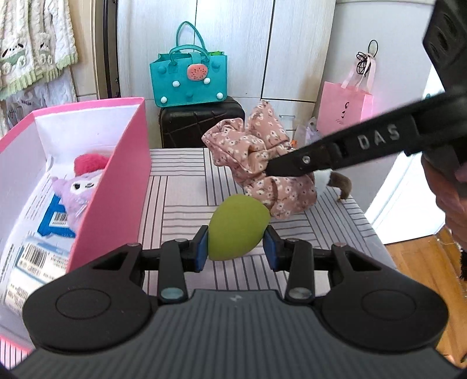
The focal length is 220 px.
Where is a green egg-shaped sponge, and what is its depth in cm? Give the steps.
Location: (239, 223)
Endpoints: (210, 219), (260, 241)
Span in pixels = √((260 - 210)² + (241 - 219)²) = 55 px
Physical span ≈ 3.7 cm
Distance from the camera = focal length · physical span / span in pixels = 220 · 3.7 / 55 = 14.8 cm
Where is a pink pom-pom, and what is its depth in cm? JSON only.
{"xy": [86, 163], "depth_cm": 24.7}
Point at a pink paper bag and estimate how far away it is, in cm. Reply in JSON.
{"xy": [346, 104], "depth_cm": 80.2}
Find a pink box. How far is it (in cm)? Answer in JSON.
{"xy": [52, 136], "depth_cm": 24.6}
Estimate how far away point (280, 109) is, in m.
1.13
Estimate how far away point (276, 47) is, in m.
0.90
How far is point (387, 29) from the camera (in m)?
0.54
